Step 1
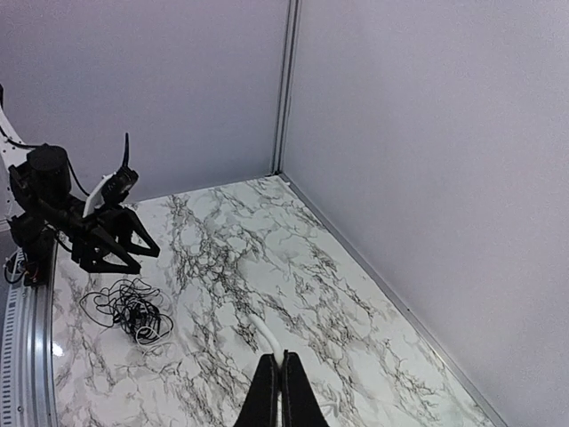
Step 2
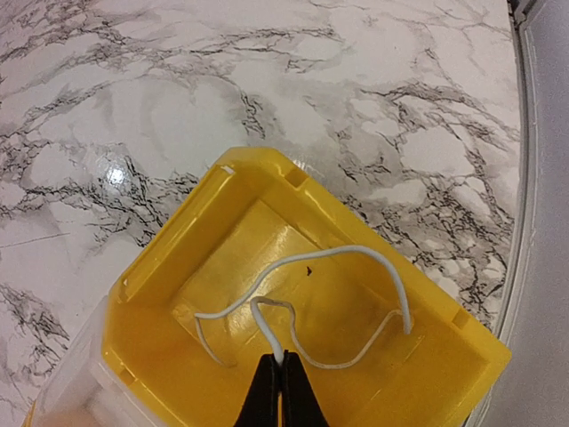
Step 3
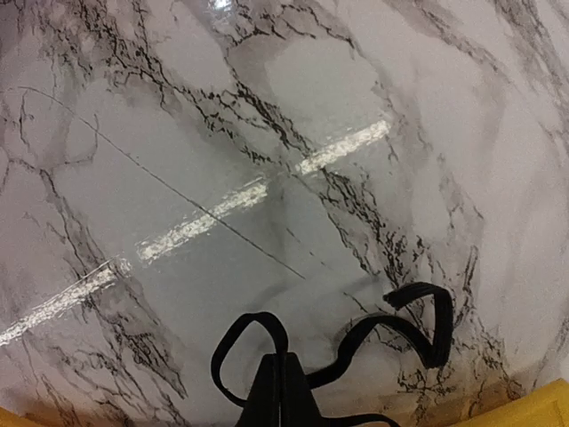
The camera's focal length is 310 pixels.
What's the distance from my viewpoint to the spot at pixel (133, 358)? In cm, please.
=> 12.8 centimeters
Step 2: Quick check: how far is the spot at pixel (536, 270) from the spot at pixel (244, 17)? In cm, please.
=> 34.3 centimeters
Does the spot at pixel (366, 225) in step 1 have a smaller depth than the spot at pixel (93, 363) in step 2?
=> Nope
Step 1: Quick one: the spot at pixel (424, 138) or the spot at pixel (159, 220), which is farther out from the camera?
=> The spot at pixel (159, 220)
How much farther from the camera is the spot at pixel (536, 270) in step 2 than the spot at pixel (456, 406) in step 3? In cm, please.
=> 7.0 centimeters
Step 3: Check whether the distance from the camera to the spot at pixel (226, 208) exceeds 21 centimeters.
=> Nope
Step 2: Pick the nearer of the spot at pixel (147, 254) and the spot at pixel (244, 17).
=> The spot at pixel (147, 254)
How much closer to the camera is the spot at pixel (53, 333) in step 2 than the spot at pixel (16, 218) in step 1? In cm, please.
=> 30.4 centimeters
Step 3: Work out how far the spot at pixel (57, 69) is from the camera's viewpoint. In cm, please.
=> 12.1 centimeters
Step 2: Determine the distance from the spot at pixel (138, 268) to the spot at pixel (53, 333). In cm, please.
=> 13.5 centimeters
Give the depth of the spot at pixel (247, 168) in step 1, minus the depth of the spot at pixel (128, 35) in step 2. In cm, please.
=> 78.9 centimeters
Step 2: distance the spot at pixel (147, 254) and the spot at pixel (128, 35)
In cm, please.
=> 23.9 centimeters
